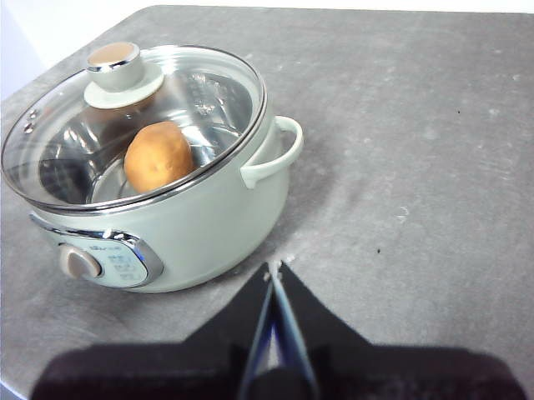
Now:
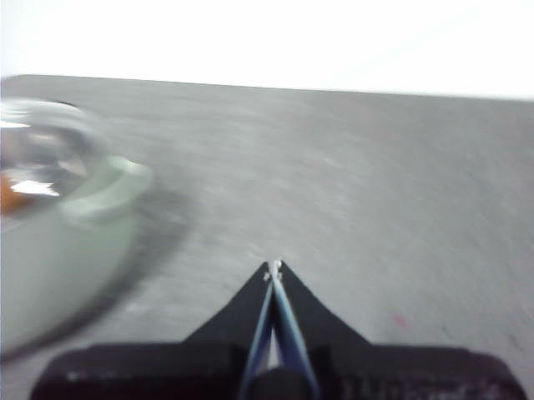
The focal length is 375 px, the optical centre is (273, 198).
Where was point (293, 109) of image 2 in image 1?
[442, 39]
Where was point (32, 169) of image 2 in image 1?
[189, 116]
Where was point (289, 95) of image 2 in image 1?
[438, 20]
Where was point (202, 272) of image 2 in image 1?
[345, 228]
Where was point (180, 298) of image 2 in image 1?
[325, 251]
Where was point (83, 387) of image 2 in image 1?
on the gripper
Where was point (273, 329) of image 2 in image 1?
on the gripper
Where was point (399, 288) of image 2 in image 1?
out of view
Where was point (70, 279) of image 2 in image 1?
[236, 230]
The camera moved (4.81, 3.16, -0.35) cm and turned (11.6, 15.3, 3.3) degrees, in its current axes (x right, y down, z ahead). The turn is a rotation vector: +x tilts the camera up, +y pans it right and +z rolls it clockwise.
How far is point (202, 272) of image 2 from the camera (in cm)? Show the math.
Match in image 1: (345, 228)
Lens distortion: small
With the camera's turn undone = (345, 228) rotated by (-11.6, -15.3, -3.3) degrees = (248, 305)
Shift in x = 248 - 202 = 46 px
Pixels from centre = 248 - 273 = -25 px
Depth = (focal length × move right - pixels from centre × move ahead) / shift = (375 × 4.81 - (-25) × (-0.35)) / 46 = (1803.75 - 8.75) / 46 = 1795 / 46 = 39.0 cm
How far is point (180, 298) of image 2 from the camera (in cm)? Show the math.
Match in image 1: (325, 251)
Lens distortion: small
With the camera's turn undone = (325, 251) rotated by (-11.6, -15.3, -3.3) degrees = (229, 332)
Shift in x = 229 - 180 = 49 px
Pixels from centre = 229 - 273 = -44 px
Depth = (focal length × move right - pixels from centre × move ahead) / shift = (375 × 4.81 - (-44) × (-0.35)) / 49 = (1803.75 - 15.4) / 49 = 1788.35 / 49 = 36.5 cm
